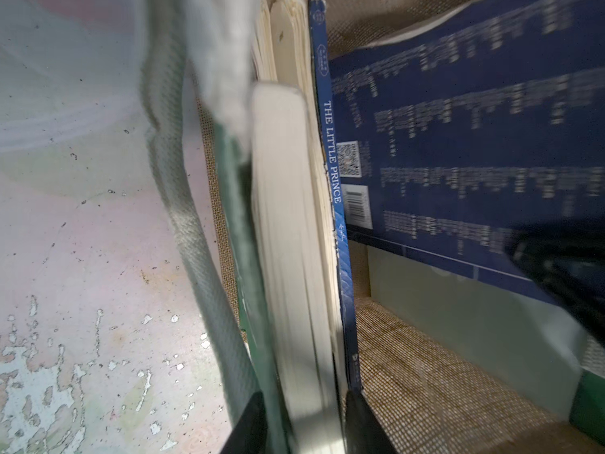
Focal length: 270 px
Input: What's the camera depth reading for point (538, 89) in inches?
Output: 3.5
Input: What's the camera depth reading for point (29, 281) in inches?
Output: 8.7
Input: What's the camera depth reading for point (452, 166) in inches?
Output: 4.7
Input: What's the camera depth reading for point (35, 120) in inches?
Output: 8.3
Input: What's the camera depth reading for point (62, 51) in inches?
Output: 8.3
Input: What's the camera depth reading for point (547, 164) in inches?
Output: 3.8
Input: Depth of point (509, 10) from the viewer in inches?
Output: 3.5
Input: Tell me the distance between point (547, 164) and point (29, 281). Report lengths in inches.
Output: 13.3
